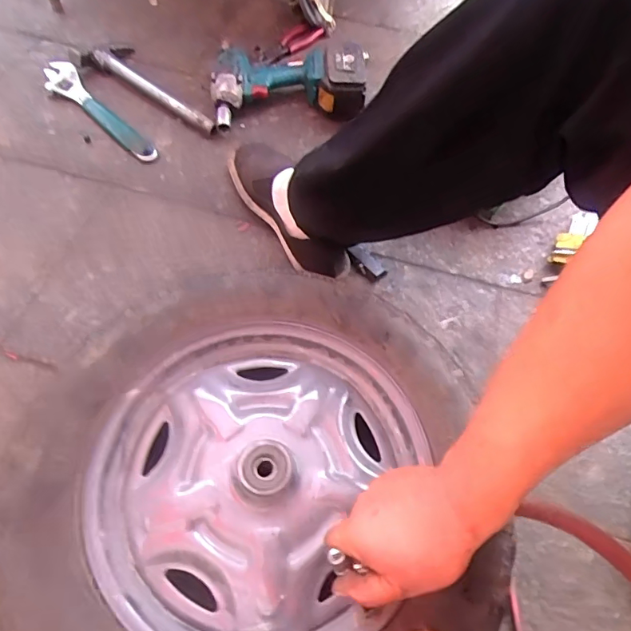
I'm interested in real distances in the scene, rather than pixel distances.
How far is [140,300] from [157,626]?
391mm

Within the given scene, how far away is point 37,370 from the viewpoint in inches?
23.38

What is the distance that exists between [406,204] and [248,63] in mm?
546

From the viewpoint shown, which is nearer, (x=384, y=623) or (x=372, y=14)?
(x=384, y=623)

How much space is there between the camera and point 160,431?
0.50 meters

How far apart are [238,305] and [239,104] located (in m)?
0.44

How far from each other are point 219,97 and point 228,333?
0.48m

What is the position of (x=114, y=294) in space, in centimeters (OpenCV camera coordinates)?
(-27.2, -2.9, 65.8)

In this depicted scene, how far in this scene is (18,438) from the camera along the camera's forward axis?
1.473 feet

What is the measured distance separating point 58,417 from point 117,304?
22.0 cm

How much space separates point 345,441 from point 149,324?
0.792ft

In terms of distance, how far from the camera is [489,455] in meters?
0.33

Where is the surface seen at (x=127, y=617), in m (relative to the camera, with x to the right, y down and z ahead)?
(-0.153, 0.246, 0.396)

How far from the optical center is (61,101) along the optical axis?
0.83m

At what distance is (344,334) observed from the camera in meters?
0.54

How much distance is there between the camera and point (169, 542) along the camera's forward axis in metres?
0.44

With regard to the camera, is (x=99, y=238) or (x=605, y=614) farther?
(x=99, y=238)

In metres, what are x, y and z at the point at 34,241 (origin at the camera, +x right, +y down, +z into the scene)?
(-0.402, -0.106, 0.694)

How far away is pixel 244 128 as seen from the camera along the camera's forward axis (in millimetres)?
844

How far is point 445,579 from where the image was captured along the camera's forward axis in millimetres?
363

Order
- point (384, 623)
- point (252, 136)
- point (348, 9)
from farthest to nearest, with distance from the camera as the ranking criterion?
1. point (348, 9)
2. point (252, 136)
3. point (384, 623)

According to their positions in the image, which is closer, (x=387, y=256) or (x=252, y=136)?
(x=387, y=256)

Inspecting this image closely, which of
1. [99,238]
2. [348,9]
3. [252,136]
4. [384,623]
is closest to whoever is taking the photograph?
[384,623]
